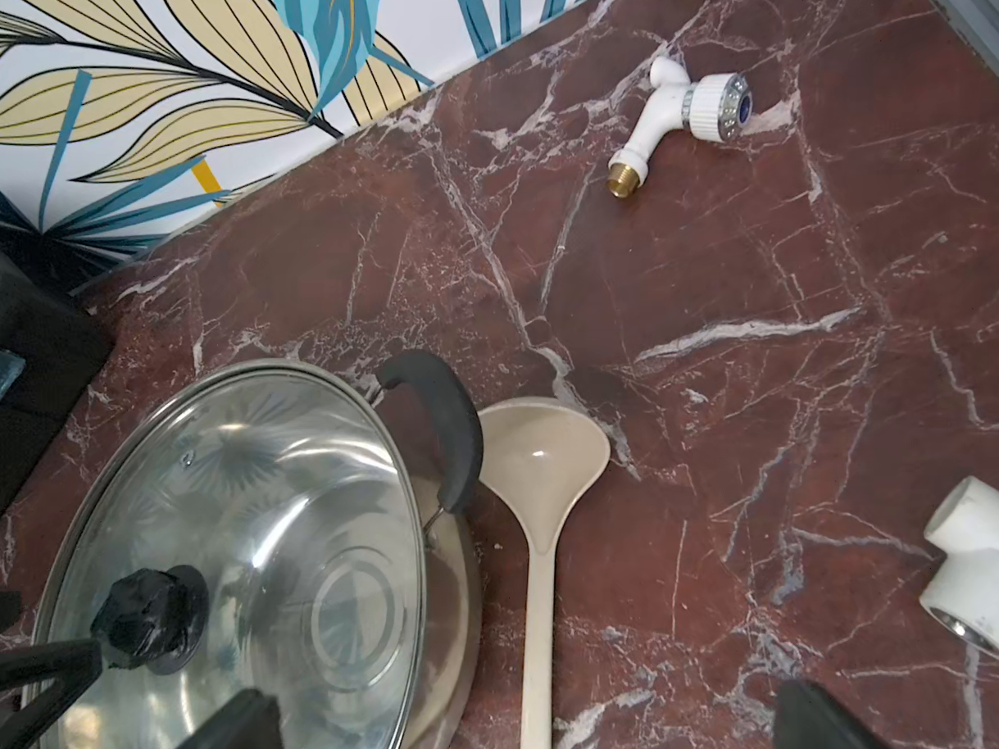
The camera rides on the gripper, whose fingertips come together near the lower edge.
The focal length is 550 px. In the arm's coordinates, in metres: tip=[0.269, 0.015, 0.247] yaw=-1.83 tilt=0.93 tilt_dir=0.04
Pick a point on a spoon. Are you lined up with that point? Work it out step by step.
Spoon: at (538, 592)
Spot straight below the gripper: (685, 674)
Offset right in the picture ≈ -0.081 m
Offset up in the picture ≈ 0.041 m
Picture right, in the arm's axes = (cos(yaw), sin(yaw)) = (cos(-1.83), sin(-1.83)) = (-0.256, -0.967)
Picture up, in the arm's axes = (-sin(yaw), cos(yaw)) = (0.967, -0.256)
Move = offset right × picture right + offset up × picture up = -0.081 × (-0.256, -0.967) + 0.041 × (0.967, -0.256) = (0.060, 0.068) m
New position = tip + move = (0.269, 0.015) + (0.060, 0.068) = (0.329, 0.083) m
Length of the move = √(0.060² + 0.068²) = 0.091 m
Lined up (within 0.02 m)? 0.091 ≥ 0.02, so no
